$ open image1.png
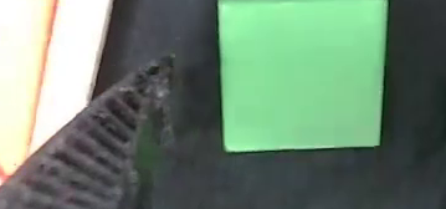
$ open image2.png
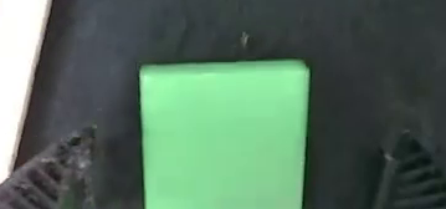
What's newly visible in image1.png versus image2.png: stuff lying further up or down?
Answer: down
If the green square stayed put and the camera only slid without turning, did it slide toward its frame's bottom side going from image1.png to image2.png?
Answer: no
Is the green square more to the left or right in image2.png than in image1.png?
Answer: left
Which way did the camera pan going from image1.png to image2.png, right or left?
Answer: right
